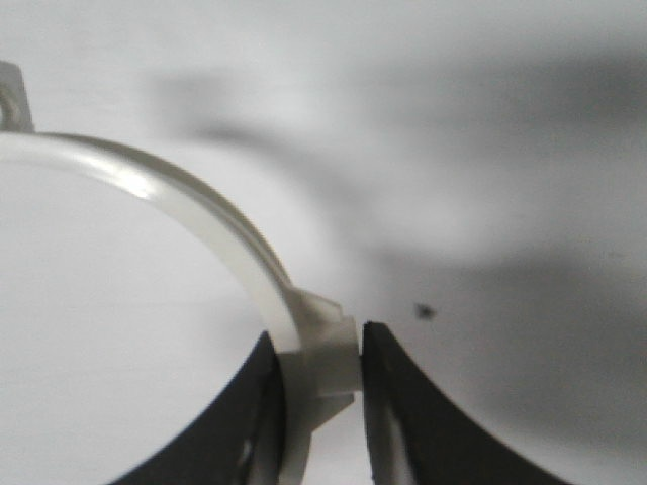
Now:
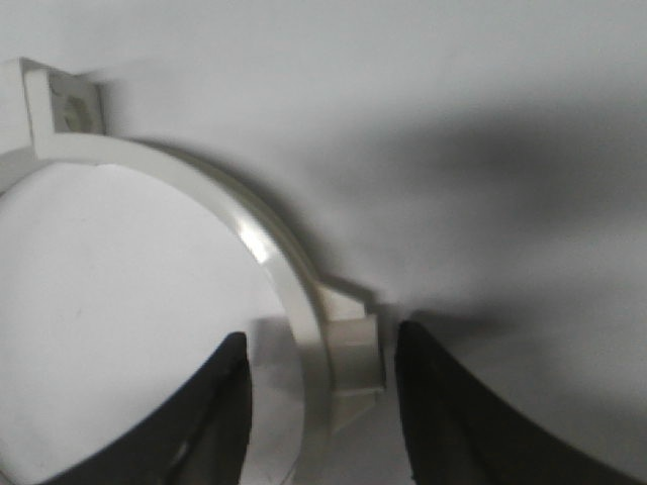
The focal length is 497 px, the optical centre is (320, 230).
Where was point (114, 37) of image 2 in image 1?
out of view
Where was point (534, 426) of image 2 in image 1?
on the gripper
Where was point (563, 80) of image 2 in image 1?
out of view
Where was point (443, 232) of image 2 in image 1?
out of view
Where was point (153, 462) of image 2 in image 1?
on the gripper
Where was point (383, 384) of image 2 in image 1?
moved
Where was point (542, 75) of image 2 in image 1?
out of view
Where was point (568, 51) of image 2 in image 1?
out of view
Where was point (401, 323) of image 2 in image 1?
on the gripper
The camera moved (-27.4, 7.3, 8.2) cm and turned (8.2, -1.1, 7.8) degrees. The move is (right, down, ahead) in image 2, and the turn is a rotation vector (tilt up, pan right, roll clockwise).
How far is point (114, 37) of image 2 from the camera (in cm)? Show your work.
Match in image 1: out of view, so can't triangulate
Estimated depth ≈ 12.6 cm
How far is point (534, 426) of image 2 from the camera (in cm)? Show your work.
Match in image 1: it moves with the camera, so can't triangulate
Estimated depth ≈ 7.3 cm
